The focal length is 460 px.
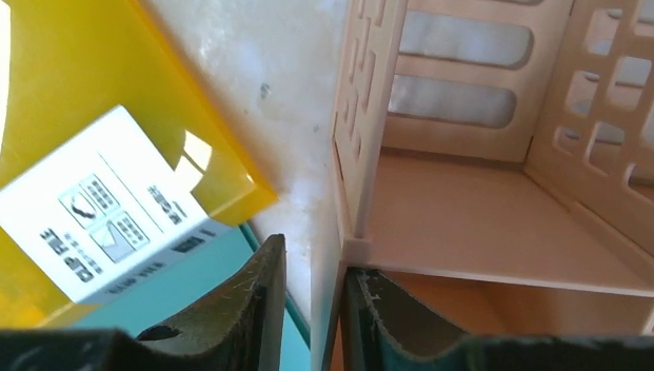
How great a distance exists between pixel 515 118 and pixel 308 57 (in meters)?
0.09

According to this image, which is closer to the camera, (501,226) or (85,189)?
(501,226)

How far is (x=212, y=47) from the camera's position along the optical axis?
172mm

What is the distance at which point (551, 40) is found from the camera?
0.17 meters

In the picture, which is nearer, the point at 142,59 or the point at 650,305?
the point at 650,305

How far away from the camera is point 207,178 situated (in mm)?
182

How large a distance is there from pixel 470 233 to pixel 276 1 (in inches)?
4.21

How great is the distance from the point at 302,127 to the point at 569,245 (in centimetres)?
10.5

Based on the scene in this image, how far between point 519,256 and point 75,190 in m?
0.16

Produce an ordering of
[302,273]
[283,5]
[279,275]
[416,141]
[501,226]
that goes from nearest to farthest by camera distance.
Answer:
[279,275] → [501,226] → [283,5] → [416,141] → [302,273]

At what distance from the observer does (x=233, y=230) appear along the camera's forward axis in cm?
19.6

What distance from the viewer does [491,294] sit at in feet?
0.62

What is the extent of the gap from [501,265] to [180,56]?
0.13 m

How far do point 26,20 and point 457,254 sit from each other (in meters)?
0.17

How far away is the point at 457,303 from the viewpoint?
18.6 centimetres

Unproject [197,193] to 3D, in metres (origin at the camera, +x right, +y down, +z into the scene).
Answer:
(-0.052, 0.003, 0.181)

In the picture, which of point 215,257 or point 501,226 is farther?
point 215,257

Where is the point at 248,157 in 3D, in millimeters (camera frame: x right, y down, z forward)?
(-33, -12, 188)

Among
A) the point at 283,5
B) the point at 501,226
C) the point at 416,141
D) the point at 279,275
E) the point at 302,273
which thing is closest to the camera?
the point at 279,275

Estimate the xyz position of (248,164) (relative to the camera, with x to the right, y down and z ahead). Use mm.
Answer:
(-32, -8, 186)

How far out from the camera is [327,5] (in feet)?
0.55

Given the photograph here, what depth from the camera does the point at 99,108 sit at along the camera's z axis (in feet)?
0.57

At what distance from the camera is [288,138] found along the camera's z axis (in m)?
0.19
